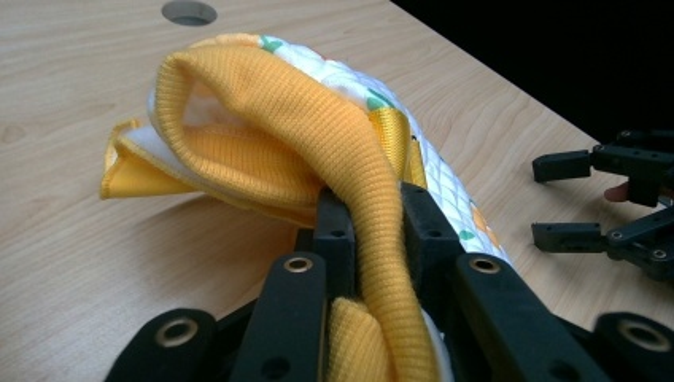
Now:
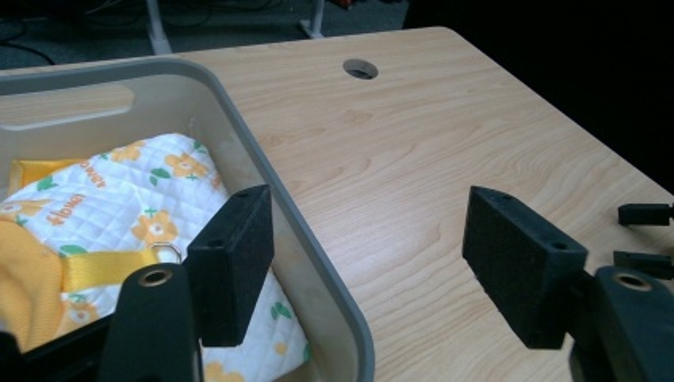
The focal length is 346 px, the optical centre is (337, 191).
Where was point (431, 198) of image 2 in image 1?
hidden
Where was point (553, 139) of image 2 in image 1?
[453, 82]
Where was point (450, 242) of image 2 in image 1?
hidden
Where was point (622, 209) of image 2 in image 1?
[536, 163]
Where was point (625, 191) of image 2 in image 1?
[539, 138]
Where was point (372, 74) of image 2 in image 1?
[210, 18]
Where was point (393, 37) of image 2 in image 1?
out of view
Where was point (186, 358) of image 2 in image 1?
on the gripper
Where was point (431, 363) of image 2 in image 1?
out of view
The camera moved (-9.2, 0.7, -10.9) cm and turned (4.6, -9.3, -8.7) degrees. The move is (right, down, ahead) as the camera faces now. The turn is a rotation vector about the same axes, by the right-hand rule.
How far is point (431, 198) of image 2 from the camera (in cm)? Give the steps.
Same point in image 1: hidden, so can't triangulate
Estimated depth ~ 34.2 cm
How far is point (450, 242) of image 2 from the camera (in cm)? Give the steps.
Same point in image 1: hidden, so can't triangulate
Estimated depth ~ 31.1 cm
